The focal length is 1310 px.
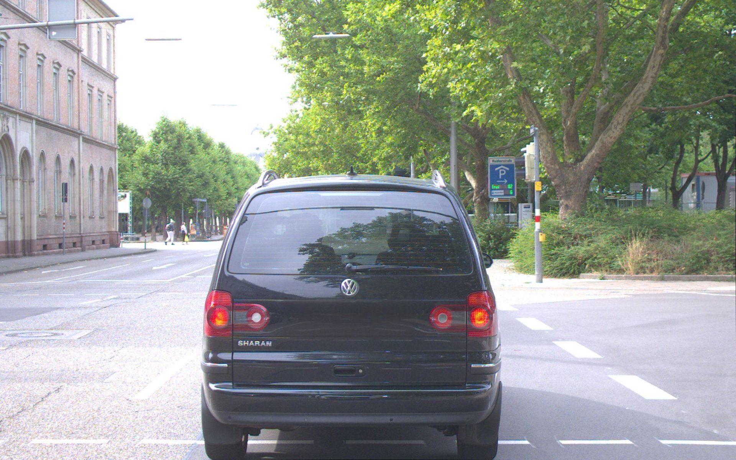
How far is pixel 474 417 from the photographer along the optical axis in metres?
6.82

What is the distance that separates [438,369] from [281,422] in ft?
2.83

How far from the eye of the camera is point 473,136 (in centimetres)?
5492

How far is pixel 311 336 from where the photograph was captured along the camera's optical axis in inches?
269

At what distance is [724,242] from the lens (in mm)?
28256

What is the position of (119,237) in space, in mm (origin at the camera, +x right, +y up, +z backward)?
(-14029, -692, -74862)

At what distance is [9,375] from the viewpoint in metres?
12.0

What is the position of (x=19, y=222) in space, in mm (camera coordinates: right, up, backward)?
(-13898, 92, -52750)

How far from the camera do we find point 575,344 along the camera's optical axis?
1475 cm

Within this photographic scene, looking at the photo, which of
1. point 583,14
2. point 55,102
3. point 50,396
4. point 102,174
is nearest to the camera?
point 50,396

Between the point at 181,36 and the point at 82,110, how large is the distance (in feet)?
55.6

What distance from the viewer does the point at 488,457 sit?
284 inches

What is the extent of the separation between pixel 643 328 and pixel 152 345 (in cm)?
614

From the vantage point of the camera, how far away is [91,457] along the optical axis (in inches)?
316

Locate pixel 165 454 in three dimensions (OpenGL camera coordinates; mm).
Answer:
(-1258, -1427, -8240)

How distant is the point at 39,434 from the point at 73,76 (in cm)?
5505

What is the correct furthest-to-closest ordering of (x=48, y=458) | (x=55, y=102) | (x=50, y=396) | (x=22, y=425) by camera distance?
1. (x=55, y=102)
2. (x=50, y=396)
3. (x=22, y=425)
4. (x=48, y=458)

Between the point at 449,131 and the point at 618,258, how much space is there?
22280 mm

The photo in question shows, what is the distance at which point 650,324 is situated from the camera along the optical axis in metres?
17.1

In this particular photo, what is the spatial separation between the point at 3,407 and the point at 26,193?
4417cm

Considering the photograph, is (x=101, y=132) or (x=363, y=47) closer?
(x=363, y=47)

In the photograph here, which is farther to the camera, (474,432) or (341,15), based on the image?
(341,15)

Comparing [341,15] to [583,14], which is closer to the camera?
[583,14]
